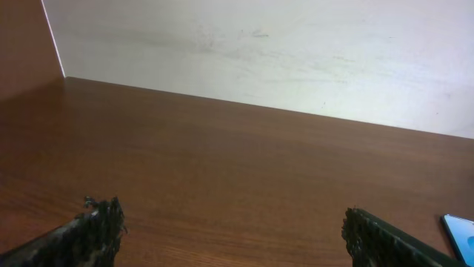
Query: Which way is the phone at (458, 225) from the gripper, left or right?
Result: right
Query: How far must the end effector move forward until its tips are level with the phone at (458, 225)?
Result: 16.9 centimetres
